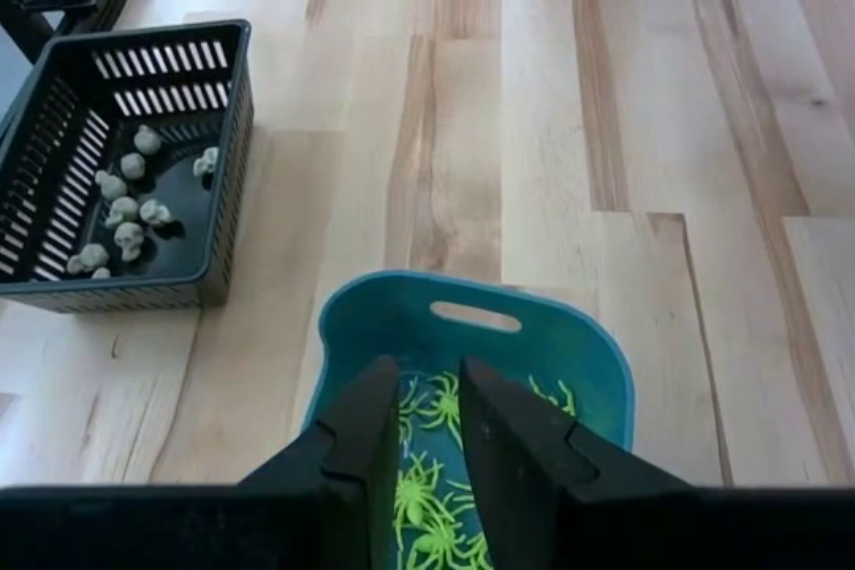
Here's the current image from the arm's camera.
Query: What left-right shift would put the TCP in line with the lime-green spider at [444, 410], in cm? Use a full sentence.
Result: The lateral move that lines the hand up with the lime-green spider at [444, 410] is 1.4 cm right.
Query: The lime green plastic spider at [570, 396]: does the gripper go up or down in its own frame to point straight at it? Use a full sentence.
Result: In the end effector's frame, the vertical direction toward the lime green plastic spider at [570, 396] is down.
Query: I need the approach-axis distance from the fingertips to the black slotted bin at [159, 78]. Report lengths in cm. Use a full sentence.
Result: Only counting the approach direction, the black slotted bin at [159, 78] is forward of the fingertip plane by 21.4 cm.
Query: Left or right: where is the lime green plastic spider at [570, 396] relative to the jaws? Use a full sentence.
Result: Aligning the TCP with the lime green plastic spider at [570, 396] requires a shift to the right.
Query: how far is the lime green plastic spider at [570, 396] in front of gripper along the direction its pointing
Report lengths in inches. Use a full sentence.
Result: The lime green plastic spider at [570, 396] lies ahead of the gripper tips, along the gripper axis, by 2.6 in.
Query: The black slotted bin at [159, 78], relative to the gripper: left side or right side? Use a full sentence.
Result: Relative to my fingers, the black slotted bin at [159, 78] is on my left.
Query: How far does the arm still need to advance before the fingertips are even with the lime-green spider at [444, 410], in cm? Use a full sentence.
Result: Only counting the approach direction, the lime-green spider at [444, 410] is forward of the fingertip plane by 8.3 cm.
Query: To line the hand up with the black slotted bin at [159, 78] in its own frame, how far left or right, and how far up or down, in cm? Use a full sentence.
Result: Aligning the claw with the black slotted bin at [159, 78] in the gripper's own frame takes 13.7 cm left and 6.9 cm up.
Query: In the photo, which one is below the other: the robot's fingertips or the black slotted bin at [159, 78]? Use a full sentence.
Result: In the photo, the robot's fingertips are below the black slotted bin at [159, 78].
